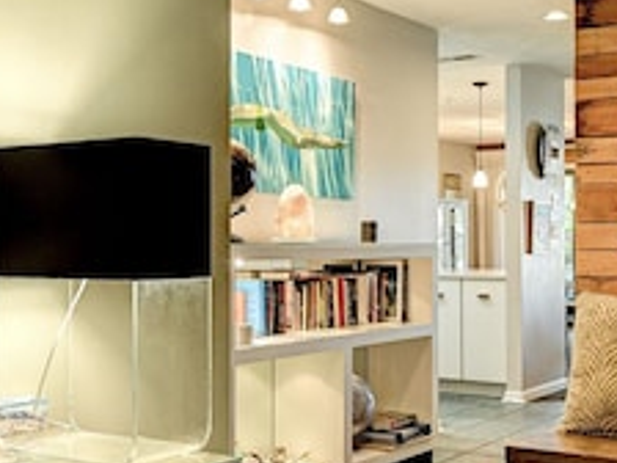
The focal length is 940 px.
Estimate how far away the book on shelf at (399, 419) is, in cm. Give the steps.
Edge pixels: (370, 423), (423, 426)
True size ≈ 29.4 cm
Apparent size = sqrt((423 - 370)^2 + (426 - 423)^2) = 53 px
Distance from the camera = focal length * true size / apparent size = 940 * 29.4 / 53 = 521.4 cm
